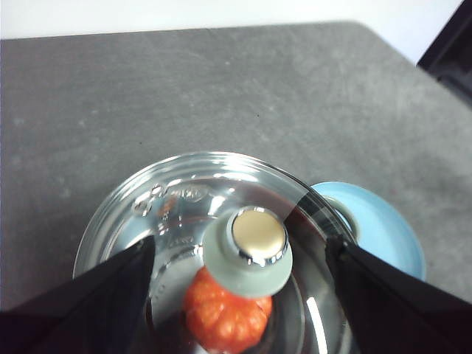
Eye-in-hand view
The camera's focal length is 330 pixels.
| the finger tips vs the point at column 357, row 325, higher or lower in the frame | Higher |
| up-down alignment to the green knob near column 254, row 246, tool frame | Down: 5.2 centimeters |
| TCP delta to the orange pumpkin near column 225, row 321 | Left: 1.3 centimeters, down: 12.6 centimeters, forward: 9.1 centimeters |
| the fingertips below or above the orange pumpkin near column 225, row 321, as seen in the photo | Above |
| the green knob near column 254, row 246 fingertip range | 9.7 centimeters |
